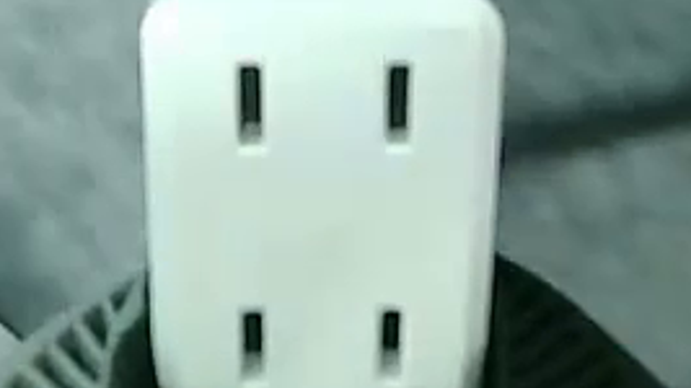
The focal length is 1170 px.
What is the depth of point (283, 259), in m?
0.10
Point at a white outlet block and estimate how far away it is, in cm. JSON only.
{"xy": [322, 226], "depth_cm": 10.4}
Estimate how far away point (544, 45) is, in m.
0.15
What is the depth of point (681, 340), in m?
0.16
